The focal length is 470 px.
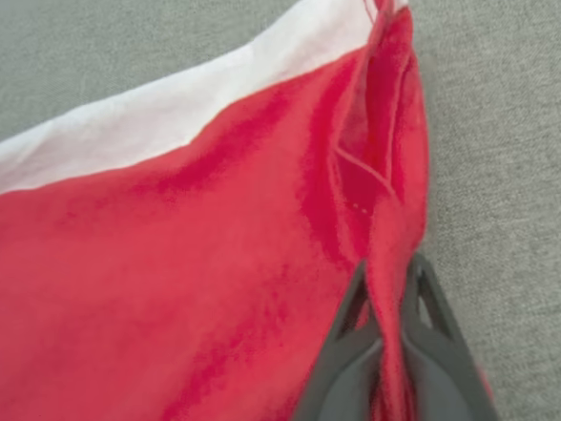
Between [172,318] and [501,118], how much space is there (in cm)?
11.1

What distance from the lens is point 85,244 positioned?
0.509 feet

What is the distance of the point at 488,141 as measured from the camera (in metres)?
0.13

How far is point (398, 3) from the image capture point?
0.14 meters

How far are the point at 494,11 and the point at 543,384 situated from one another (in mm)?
129

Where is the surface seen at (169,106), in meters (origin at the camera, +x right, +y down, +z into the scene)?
(-0.035, -0.033, 0.163)

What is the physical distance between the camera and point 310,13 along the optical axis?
146 millimetres

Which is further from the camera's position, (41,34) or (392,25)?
(41,34)

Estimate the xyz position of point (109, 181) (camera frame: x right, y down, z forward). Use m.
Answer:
(-0.052, -0.009, 0.161)

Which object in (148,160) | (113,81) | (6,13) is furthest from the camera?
(6,13)

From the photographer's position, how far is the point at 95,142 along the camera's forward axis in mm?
168

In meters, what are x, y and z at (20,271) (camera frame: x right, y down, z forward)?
(-0.078, 0.019, 0.158)

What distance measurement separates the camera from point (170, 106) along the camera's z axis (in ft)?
0.54

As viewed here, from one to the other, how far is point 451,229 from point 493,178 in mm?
20

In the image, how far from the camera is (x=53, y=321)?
0.471 ft

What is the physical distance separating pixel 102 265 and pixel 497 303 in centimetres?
11.3

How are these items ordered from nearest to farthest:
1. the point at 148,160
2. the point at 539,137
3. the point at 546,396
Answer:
the point at 546,396 → the point at 539,137 → the point at 148,160

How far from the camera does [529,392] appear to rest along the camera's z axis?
9.8 cm

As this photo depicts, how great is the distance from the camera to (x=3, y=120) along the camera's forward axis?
225mm

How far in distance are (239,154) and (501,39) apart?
0.10m

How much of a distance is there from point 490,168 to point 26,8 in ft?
0.90

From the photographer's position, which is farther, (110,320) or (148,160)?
(148,160)
